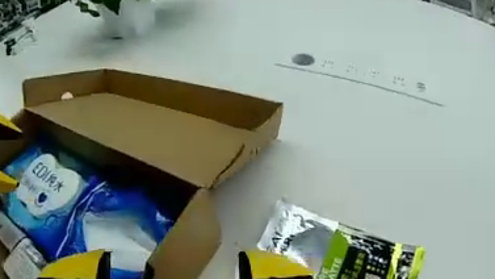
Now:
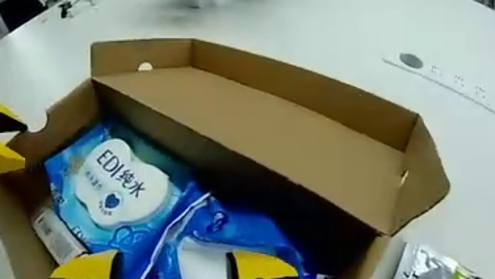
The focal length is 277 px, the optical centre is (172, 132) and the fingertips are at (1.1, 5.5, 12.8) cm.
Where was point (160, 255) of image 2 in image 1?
[73, 229]
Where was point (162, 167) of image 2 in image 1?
[76, 169]
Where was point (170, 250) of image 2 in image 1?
[78, 224]
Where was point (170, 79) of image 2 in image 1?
[85, 104]
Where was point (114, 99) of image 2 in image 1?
[43, 123]
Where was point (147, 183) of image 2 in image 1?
[65, 181]
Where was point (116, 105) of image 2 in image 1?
[45, 128]
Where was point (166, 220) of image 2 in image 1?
[74, 204]
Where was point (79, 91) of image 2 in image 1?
[16, 119]
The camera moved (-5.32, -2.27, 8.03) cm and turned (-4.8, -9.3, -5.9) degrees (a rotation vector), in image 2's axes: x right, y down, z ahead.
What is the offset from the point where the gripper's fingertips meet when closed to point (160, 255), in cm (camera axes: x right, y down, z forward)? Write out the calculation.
Match in image 1: (73, 229)
Lens distortion: noticeable, but triangulation still works here
Without the rotation = (73, 229) rotated by (4.8, 9.3, 5.9) degrees = (115, 192)
Disparity in y = 192 - 255 = -63 px
Pixels from centre = 192 - 132 = 60 px
Depth = (focal length * move down - pixels from centre * move ahead) / disparity = (277 * (-2.27) - 60 * 8.03) / (-63) = (-628.79 - 481.8) / (-63) = -1110.59 / (-63) = 17.6 cm
Right of the camera ~ -0.8 cm
Down from the camera ~ 8.4 cm
From the fingertips = (right, down, depth) - fingertips = (-0.8, 8.4, 17.6) - (1.1, 5.5, 12.8) = (-1.9, 2.9, 4.8) cm
Between the fingers? no
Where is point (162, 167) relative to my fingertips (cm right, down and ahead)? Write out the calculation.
Match in image 1: (76, 169)
Lens distortion: too large to triangulate
Depth by eye ~ 24.1 cm
Right of the camera = (x - centre x) * depth / focal length = (162 - 172) * 24.1 / 277 = -0.9 cm
Down from the camera = (y - centre y) * depth / focal length = (167 - 132) * 24.1 / 277 = 3.0 cm
From the fingertips = (right, down, depth) - fingertips = (-0.9, 3.0, 24.1) - (1.1, 5.5, 12.8) = (-2.0, -2.5, 11.3) cm
Between the fingers? no
